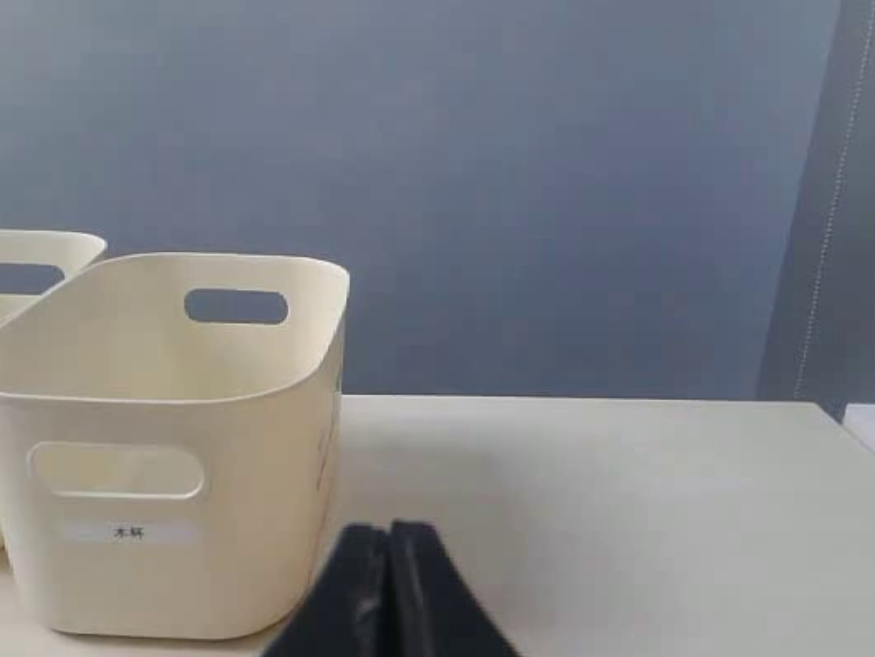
fingertips to the bin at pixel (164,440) along approach axis: 22.7 centimetres
lateral correction for the bin: left
